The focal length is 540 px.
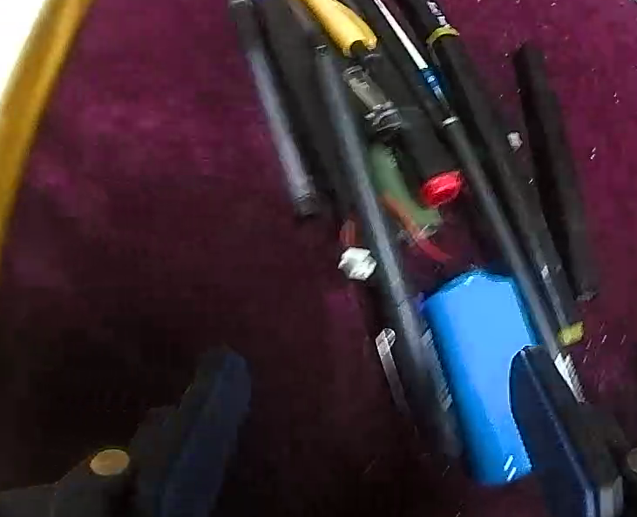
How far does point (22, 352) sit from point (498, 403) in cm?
14.3

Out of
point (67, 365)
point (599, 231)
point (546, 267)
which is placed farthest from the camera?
point (599, 231)

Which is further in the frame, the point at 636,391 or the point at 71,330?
the point at 636,391

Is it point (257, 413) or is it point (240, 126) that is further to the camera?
point (240, 126)

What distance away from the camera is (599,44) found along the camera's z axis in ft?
0.956

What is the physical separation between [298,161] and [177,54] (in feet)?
0.240

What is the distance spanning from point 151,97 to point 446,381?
0.147 m

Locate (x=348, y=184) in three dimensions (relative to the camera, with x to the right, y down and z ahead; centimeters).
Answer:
(1.0, -2.4, 17.3)

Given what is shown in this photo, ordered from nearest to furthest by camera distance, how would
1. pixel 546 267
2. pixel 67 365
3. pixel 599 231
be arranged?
1. pixel 67 365
2. pixel 546 267
3. pixel 599 231

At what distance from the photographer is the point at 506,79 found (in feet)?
0.813

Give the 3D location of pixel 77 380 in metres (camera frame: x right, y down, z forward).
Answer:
(-0.070, 0.036, 0.143)

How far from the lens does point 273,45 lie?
0.663 feet

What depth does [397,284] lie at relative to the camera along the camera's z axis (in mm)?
164

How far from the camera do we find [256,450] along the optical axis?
14.7 cm

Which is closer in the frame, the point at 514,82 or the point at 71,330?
the point at 71,330

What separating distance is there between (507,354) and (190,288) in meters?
0.100

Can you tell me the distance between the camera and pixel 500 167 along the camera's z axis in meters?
0.193

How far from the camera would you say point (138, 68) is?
0.197 metres

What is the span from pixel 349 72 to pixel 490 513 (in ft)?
0.530

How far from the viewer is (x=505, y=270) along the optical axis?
176 millimetres

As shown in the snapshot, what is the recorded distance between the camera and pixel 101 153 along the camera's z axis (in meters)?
0.177

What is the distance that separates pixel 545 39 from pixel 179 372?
266 mm

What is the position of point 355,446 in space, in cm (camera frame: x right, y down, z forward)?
(1.0, 5.6, 15.4)
